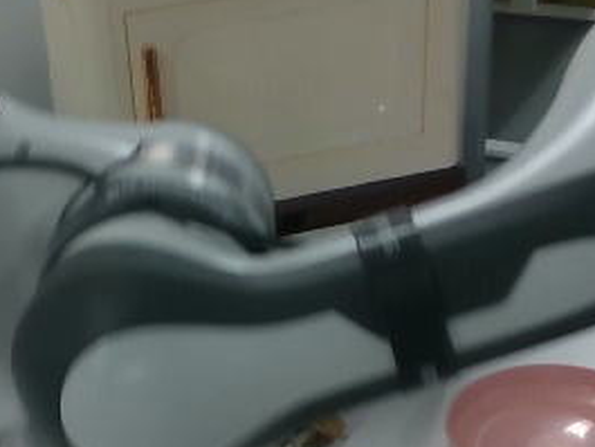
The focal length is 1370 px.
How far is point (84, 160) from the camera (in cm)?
57.1
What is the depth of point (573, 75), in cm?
51.9
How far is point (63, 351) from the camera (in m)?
0.496
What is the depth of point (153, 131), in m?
0.589
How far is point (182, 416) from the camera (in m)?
0.495
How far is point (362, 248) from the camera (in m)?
0.488
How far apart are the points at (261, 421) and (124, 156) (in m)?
0.134
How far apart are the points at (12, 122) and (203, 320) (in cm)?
14.1
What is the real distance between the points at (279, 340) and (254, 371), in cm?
1.5
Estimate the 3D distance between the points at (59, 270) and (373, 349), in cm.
12.2
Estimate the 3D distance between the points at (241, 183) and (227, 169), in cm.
0.8
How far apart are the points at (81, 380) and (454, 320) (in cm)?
13.6
